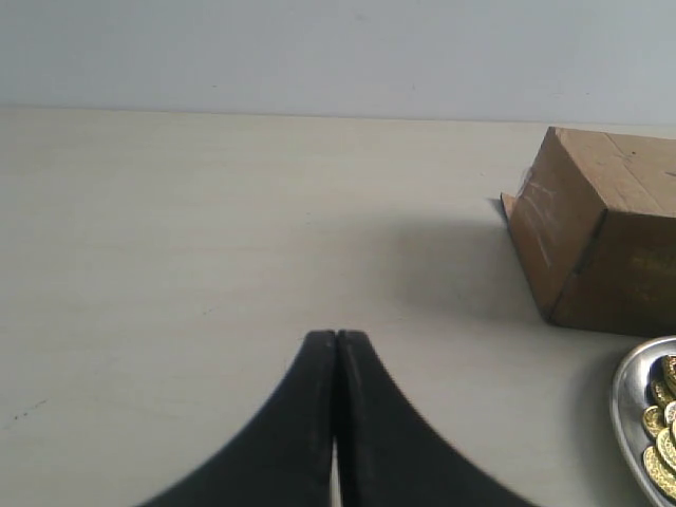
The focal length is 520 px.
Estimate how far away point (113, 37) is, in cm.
60.1
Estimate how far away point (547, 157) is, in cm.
44.5
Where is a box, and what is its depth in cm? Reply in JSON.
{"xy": [592, 232], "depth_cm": 35.4}
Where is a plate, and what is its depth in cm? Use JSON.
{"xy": [623, 407], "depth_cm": 32.9}
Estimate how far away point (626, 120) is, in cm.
77.3
